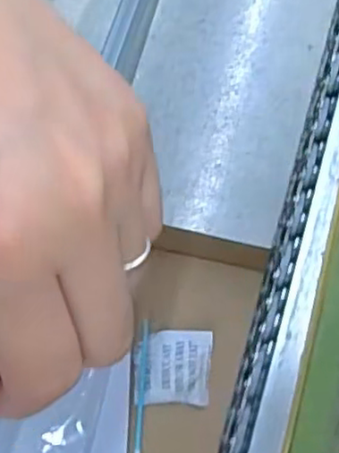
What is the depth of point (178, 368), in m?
0.29
